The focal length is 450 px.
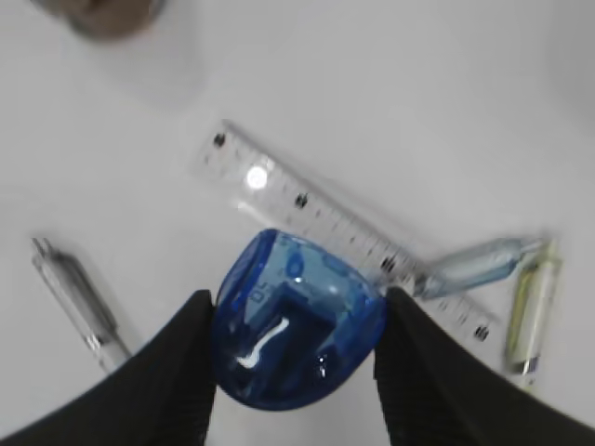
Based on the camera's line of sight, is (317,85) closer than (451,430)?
No

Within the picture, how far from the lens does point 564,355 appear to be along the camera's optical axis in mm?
217

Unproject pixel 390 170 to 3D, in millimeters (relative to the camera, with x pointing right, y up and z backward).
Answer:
(44, 17, -220)

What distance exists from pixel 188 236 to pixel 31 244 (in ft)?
0.27

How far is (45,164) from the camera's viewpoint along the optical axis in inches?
9.14

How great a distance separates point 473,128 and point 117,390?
0.19 m

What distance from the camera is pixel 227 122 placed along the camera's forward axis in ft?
0.74

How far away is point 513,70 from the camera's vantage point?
0.21m

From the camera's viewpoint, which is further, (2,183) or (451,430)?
(2,183)

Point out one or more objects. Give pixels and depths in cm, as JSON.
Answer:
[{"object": "blue sharpener", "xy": [296, 321], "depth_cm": 10.4}]

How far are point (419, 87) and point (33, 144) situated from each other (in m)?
0.19

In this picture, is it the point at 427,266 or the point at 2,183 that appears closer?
the point at 427,266

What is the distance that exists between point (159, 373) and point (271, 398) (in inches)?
1.47

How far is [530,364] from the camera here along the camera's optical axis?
0.687ft

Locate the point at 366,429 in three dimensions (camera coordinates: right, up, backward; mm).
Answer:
(33, -109, -223)

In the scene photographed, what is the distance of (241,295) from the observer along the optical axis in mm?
104

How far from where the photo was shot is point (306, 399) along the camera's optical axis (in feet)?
0.35

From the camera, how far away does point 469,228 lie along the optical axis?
0.22 m
